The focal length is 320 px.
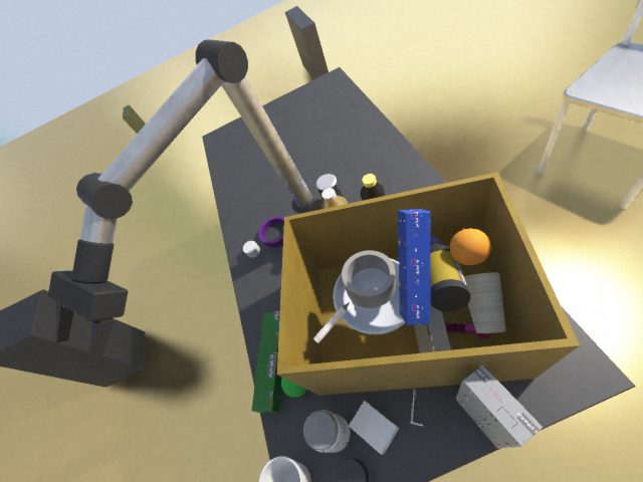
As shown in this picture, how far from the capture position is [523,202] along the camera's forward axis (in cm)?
162.1

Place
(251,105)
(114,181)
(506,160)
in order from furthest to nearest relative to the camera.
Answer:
1. (506,160)
2. (251,105)
3. (114,181)

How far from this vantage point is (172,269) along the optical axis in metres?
2.078

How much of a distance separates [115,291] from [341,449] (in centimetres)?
46.7

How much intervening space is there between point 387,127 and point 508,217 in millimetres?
616

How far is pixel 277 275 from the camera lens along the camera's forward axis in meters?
0.844

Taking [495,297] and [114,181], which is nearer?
[114,181]

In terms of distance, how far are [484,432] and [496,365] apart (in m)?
0.158

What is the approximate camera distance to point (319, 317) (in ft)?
2.397

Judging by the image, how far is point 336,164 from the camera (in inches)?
39.68

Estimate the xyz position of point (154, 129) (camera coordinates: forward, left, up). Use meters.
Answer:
(0.469, 0.246, 0.164)

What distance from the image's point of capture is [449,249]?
0.586 metres

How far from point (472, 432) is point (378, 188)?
0.511m

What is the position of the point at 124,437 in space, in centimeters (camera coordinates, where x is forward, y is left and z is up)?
(156.4, 96.6, -96.1)

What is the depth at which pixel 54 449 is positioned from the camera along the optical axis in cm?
163.5

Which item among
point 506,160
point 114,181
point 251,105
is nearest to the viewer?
point 114,181

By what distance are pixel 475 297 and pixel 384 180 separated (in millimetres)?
450

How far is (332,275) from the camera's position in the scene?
0.794 metres

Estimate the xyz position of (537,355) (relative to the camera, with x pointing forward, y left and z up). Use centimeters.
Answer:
(42.9, -28.9, -15.4)

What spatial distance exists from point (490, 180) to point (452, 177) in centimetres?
137.3

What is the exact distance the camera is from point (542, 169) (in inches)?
65.29

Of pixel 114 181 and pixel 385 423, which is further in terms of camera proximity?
pixel 385 423
